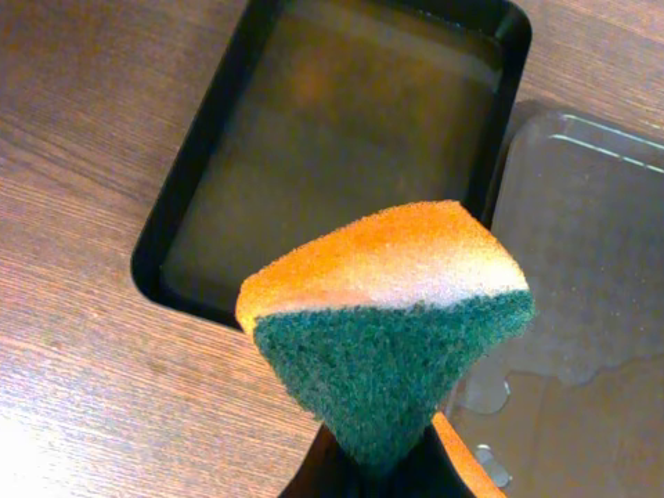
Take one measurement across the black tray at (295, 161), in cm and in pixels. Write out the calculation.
Actual span ≈ 20.3 cm
Opposite edges: (191, 125), (495, 191)
Span in pixels = sqrt((495 - 191)^2 + (191 - 125)^2) = 311 px
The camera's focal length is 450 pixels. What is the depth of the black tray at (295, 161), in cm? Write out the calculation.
Depth = focal length * actual span / span in pixels = 450 * 20.3 / 311 = 29.4 cm
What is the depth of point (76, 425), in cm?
26.8
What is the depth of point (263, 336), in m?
0.065
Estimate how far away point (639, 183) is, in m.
0.348
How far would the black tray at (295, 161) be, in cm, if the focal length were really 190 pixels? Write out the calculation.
Depth = focal length * actual span / span in pixels = 190 * 20.3 / 311 = 12.4 cm
